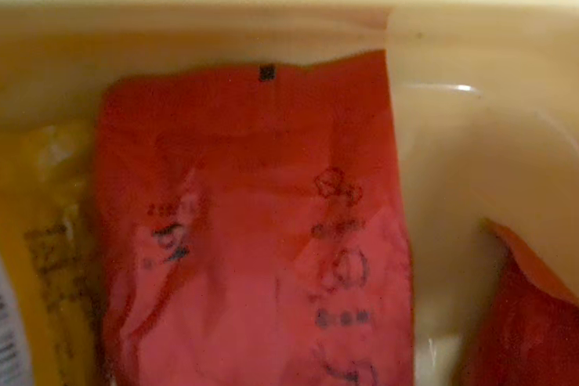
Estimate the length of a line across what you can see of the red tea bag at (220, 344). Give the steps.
Actual span ≈ 4.9 cm
Edges: (105, 351), (411, 334)
Span in pixels = √((411 − 105)² + (351 − 334)²) = 306 px
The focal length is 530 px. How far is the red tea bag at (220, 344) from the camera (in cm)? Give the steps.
Depth = focal length × actual span ÷ span in pixels = 530 × 4.9 ÷ 306 = 8.5 cm
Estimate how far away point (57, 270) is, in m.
0.086
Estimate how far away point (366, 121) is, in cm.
9.1
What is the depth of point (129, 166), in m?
0.093
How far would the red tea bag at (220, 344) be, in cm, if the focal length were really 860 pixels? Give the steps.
Depth = focal length × actual span ÷ span in pixels = 860 × 4.9 ÷ 306 = 13.8 cm
